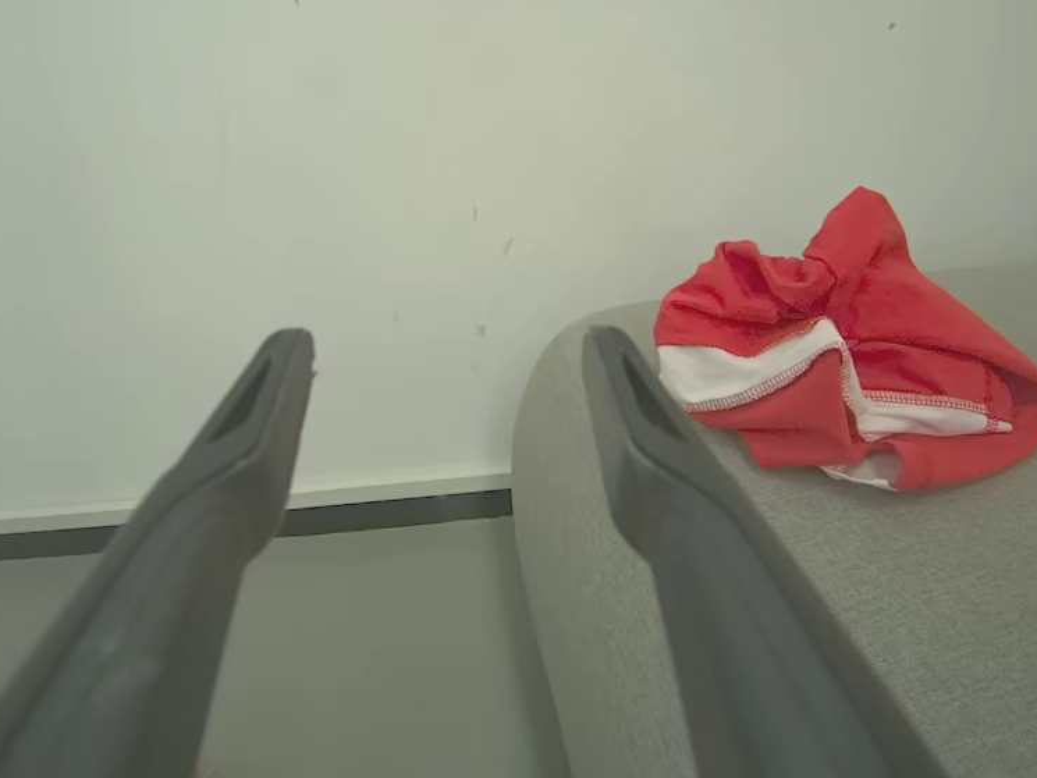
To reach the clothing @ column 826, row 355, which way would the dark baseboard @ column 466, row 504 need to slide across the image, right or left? Right
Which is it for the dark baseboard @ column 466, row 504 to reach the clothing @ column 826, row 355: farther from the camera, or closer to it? Closer
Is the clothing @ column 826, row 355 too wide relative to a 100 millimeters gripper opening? Yep
